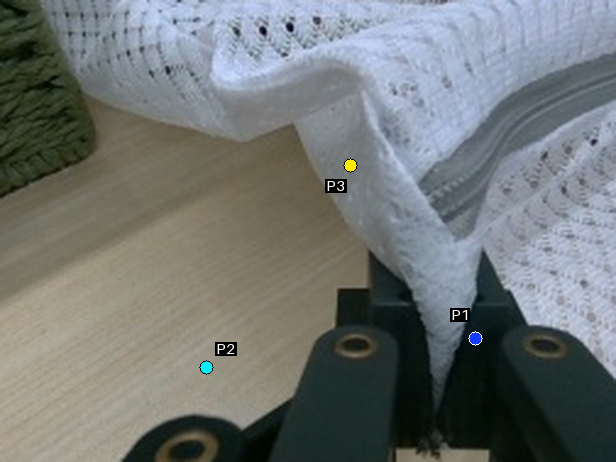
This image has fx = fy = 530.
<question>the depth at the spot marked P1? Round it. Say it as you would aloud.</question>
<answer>Eight centimetres</answer>
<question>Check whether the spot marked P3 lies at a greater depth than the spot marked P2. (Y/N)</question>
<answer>N</answer>
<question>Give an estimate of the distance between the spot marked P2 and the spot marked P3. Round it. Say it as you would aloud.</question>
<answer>Eight centimetres</answer>
